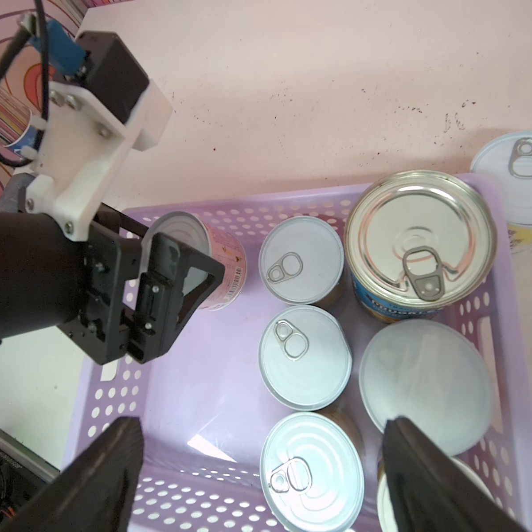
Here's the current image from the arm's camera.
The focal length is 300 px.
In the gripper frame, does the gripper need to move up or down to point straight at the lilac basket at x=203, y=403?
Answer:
down
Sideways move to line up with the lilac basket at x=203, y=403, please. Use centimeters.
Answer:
left 7.0
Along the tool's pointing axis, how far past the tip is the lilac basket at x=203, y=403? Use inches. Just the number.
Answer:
6.3
